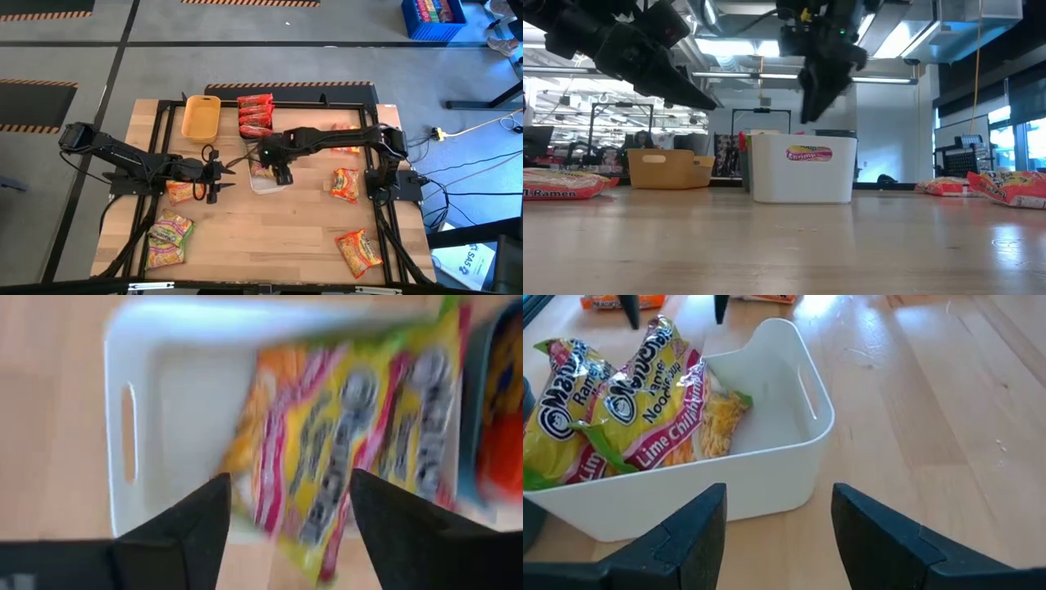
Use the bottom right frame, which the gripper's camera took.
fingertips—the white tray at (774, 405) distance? 0.216 m
